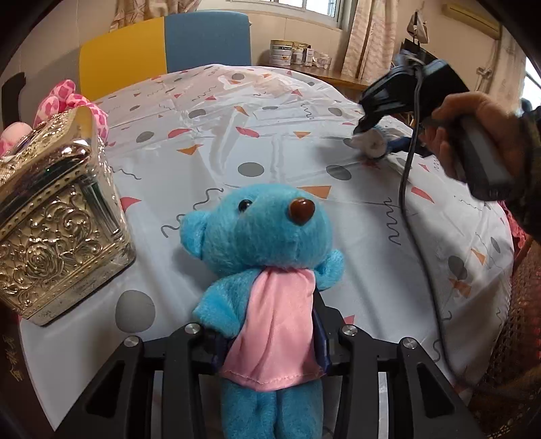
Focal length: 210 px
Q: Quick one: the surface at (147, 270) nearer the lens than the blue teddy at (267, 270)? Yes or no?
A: No
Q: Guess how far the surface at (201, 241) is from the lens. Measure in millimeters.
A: 99 millimeters
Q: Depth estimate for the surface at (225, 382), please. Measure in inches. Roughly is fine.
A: 3 inches
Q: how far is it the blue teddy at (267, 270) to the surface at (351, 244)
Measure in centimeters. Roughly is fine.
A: 10 centimeters
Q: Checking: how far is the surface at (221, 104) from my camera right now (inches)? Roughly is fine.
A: 13 inches
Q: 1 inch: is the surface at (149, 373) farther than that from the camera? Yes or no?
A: Yes
